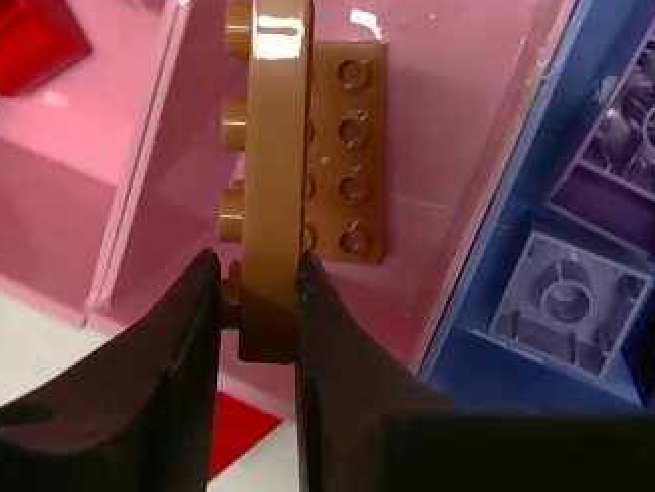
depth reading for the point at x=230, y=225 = 134 millimetres
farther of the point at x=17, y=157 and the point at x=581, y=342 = the point at x=17, y=157
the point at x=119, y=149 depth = 248 millimetres
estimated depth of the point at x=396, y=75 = 220 millimetres
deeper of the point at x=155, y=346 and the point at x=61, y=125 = the point at x=61, y=125
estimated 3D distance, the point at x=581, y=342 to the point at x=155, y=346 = 141 millimetres
